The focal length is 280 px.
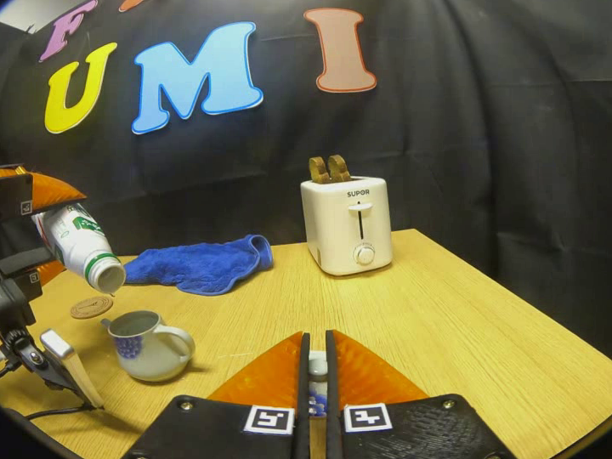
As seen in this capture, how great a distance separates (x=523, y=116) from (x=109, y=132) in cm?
103.4

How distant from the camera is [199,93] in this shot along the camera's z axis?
1.851 feet

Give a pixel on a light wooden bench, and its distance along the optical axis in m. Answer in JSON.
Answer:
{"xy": [444, 330], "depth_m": 0.241}

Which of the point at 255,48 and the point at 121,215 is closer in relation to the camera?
the point at 255,48

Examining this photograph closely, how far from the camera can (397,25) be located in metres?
0.537

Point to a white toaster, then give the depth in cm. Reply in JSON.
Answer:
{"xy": [348, 226], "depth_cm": 41.3}

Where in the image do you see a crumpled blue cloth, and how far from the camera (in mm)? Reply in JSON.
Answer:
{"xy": [201, 263], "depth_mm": 513}

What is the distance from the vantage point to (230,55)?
0.541 m

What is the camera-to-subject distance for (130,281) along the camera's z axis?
0.470 metres

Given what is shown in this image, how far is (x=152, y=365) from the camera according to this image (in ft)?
0.627

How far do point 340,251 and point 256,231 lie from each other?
312 millimetres

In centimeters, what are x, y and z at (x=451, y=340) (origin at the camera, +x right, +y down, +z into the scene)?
(14.3, 12.7, 22.0)

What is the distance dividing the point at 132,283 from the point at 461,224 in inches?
29.93

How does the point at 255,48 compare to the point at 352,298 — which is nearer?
the point at 352,298

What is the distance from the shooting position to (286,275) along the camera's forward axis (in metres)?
0.483

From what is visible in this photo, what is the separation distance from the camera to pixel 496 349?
18.4cm

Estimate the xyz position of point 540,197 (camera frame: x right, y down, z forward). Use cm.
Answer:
(46.3, -6.4, 38.4)

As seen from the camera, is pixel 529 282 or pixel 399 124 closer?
pixel 529 282

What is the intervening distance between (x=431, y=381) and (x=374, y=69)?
2.445 ft

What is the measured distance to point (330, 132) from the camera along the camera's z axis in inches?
24.49
